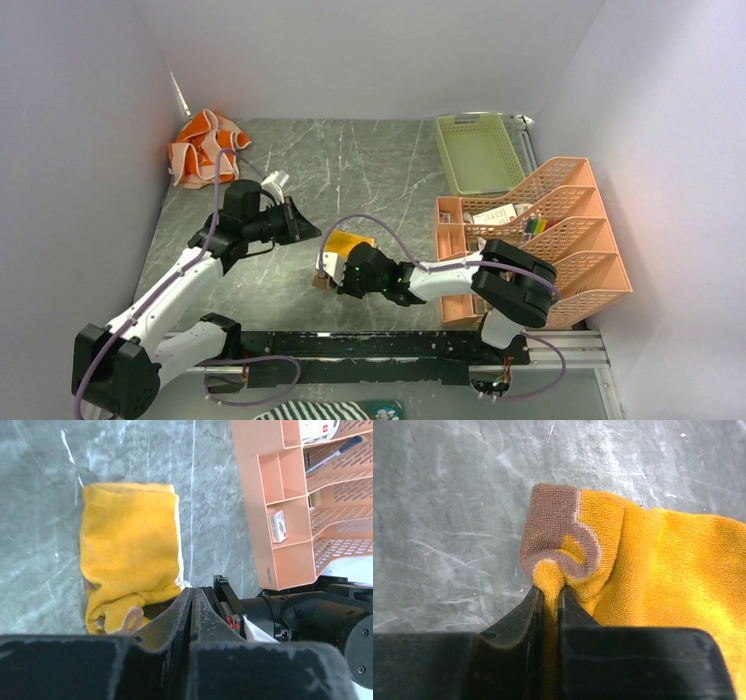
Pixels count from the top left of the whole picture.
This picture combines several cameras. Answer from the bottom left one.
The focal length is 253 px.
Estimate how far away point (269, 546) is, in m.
0.452
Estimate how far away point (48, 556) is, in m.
0.236
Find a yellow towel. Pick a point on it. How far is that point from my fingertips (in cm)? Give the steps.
Where the fingertips would meet: pixel (193, 591), depth ~ 14.9 cm
Yellow towel: pixel (129, 548), depth ~ 27.5 cm
Forward = object depth - fingertip depth = 27.5 - 14.9 = 12.6 cm
Right of the fingertips ~ -7.5 cm
Down from the fingertips ~ -3.2 cm
Straight-line distance = sqrt(forward**2 + right**2 + down**2) = sqrt(12.6**2 + (-7.5)**2 + (-3.2)**2) = 15.0 cm
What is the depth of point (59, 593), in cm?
24.4
